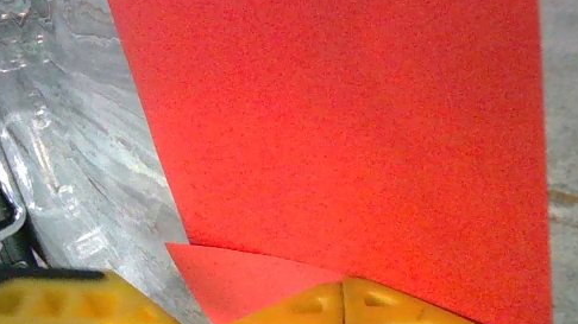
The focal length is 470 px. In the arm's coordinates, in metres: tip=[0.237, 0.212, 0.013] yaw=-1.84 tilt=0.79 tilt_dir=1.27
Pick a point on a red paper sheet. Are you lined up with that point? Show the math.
Red paper sheet: at (322, 2)
Going straight down, the gripper lands at: (350, 298)
Gap right in the image ≈ -0.003 m
Gap up in the image ≈ 0.058 m
Image right, in the arm's axes = (cos(yaw), sin(yaw)) = (cos(-1.84), sin(-1.84)) = (-0.266, -0.964)
Image up, in the arm's axes = (-sin(yaw), cos(yaw)) = (0.964, -0.266)
Move = gap right × image right + gap up × image up = -0.003 × (-0.266, -0.964) + 0.058 × (0.964, -0.266) = (0.057, -0.013) m
Goal = tip + move = (0.237, 0.212) + (0.057, -0.013) = (0.294, 0.199) m
Distance to move = √(0.057² + (-0.013)²) = 0.058 m
Lined up (within 0.02 m)? 0.058 ≥ 0.02, so no
